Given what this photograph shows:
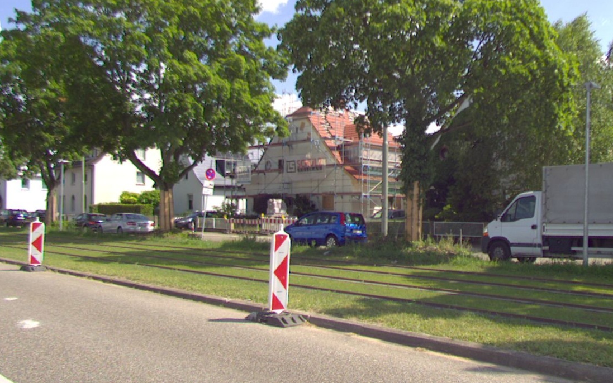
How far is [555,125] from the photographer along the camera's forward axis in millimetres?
15182

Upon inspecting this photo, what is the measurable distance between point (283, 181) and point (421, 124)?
27219 mm

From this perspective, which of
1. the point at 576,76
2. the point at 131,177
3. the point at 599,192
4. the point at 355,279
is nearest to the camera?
the point at 355,279

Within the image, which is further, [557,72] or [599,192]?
[557,72]

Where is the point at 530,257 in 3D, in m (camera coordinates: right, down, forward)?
(6.36, 1.84, 15.22)

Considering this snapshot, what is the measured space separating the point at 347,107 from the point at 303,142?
20.5 meters

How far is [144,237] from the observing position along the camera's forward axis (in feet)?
102

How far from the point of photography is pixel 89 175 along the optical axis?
6705cm

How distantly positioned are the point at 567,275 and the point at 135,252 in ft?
52.4

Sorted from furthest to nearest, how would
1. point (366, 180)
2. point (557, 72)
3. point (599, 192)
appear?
point (366, 180)
point (557, 72)
point (599, 192)

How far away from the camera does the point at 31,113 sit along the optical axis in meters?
44.0

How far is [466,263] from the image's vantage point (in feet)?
48.2

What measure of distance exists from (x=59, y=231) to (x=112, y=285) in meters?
29.1

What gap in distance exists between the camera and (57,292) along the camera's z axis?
10.7m

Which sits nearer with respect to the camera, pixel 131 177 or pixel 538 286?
pixel 538 286

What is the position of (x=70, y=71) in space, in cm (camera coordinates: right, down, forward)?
(-1290, -644, 3280)

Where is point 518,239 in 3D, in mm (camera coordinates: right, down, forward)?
(6102, 1350, 15435)

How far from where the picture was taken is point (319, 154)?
40615 millimetres

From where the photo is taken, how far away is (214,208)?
5475 centimetres

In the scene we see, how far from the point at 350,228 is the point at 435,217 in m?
10.7

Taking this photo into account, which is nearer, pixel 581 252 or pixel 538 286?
pixel 538 286

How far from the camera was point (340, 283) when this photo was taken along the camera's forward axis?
11.7 m

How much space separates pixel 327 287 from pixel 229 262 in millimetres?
6803
